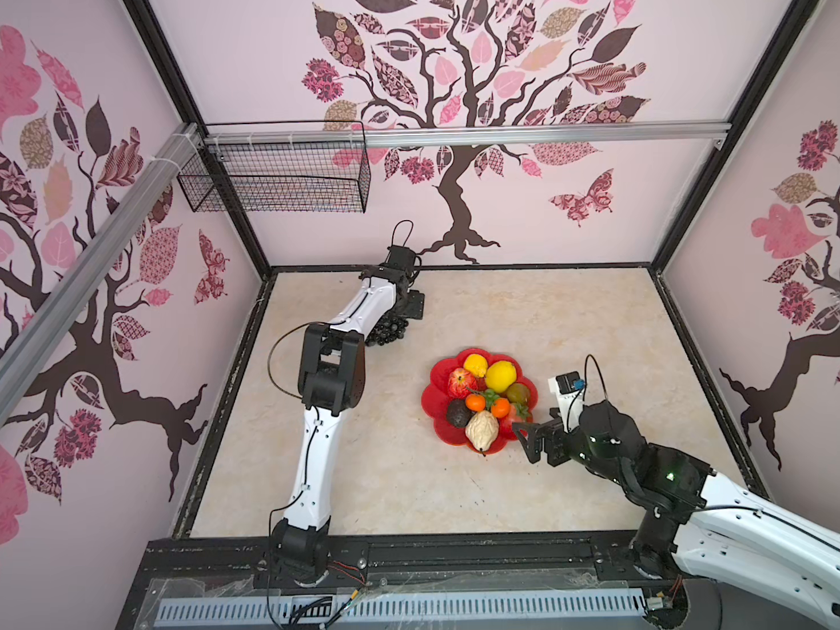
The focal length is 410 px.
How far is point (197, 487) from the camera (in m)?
0.893
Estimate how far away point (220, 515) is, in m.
0.811
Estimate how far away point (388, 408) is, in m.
0.956
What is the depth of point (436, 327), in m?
1.096
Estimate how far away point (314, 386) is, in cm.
65.4
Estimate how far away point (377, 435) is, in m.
0.912
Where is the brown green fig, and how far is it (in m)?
(517, 393), 0.908 m
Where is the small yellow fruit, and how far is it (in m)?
(475, 362), 0.961 m
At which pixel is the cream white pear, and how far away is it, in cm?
(482, 429), 84.9 cm
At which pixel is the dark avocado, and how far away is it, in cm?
(458, 411), 86.8 cm
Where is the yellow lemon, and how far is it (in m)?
(501, 375), 0.932 m
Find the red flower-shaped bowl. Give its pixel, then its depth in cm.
(435, 399), 93.7 cm
